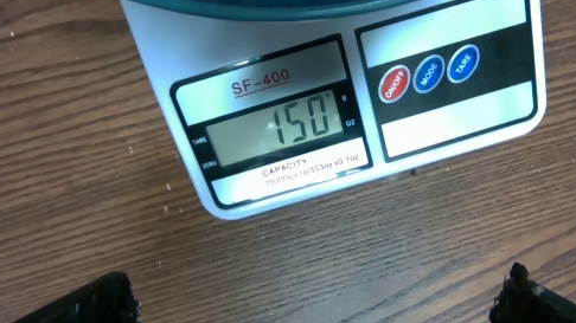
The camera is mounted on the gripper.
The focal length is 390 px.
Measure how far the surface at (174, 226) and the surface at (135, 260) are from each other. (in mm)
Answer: approx. 26mm
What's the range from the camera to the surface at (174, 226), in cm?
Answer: approx. 18.6cm
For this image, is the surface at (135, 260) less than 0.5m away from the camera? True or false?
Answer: true
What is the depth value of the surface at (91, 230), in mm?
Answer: approx. 187mm
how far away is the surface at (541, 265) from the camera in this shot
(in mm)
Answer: approx. 185mm
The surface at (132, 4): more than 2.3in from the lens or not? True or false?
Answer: true
